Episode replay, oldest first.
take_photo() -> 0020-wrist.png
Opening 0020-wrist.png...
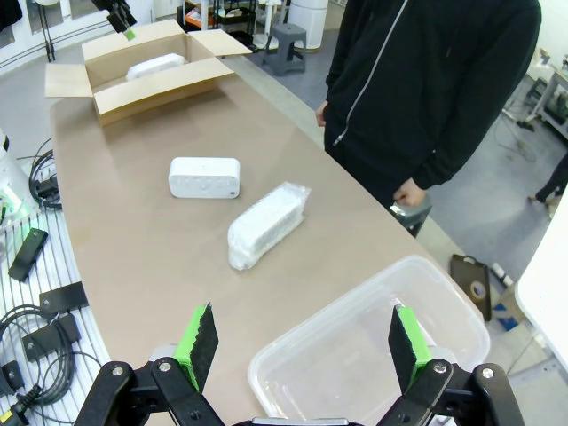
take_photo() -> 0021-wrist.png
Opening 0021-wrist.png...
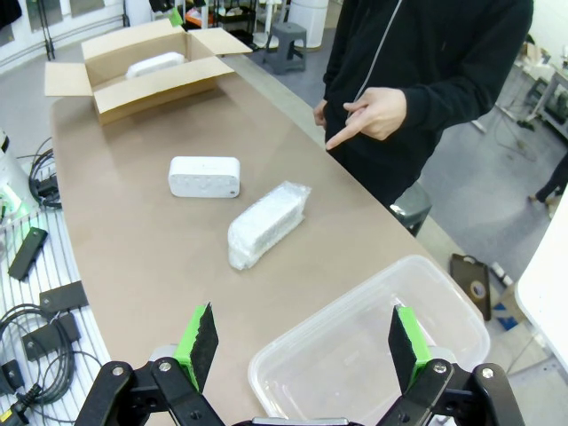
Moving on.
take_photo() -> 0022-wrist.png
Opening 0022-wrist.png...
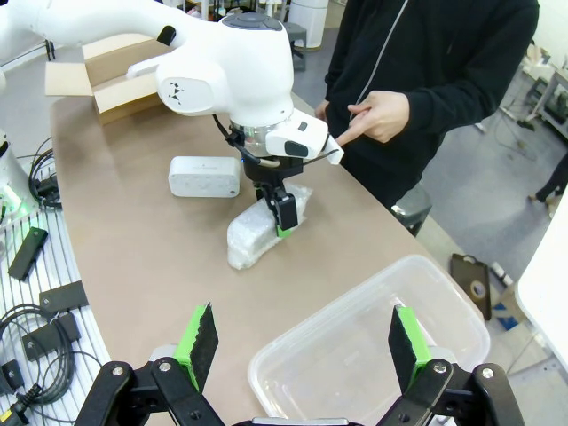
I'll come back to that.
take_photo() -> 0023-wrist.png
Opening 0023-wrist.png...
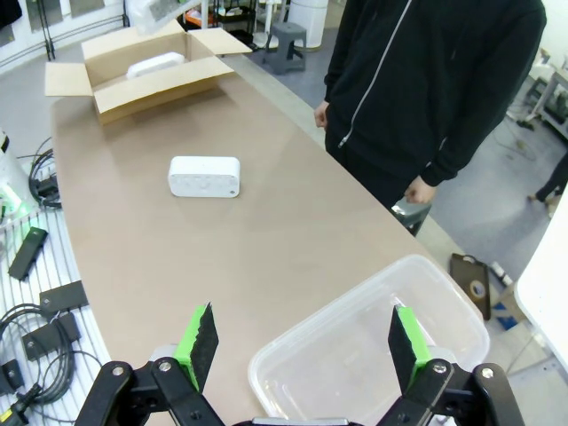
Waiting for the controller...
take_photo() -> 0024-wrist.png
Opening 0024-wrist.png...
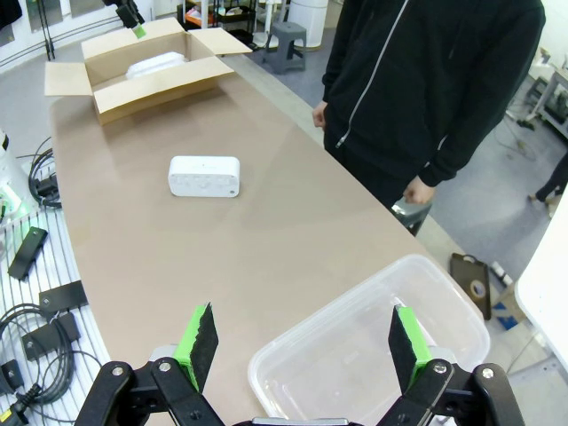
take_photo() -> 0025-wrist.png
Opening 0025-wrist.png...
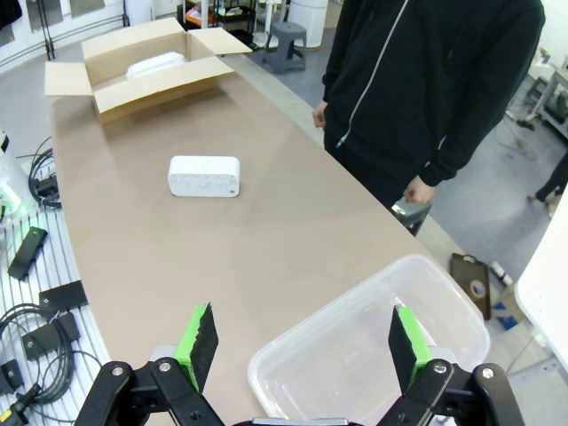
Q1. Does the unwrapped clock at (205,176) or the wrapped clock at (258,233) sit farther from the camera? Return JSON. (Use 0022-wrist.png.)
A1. {"value": "unwrapped clock"}

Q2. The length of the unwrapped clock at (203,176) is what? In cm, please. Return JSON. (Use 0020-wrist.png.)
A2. {"value_cm": 13.7}

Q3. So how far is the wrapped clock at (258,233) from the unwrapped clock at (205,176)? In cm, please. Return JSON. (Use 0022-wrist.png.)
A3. {"value_cm": 16.5}

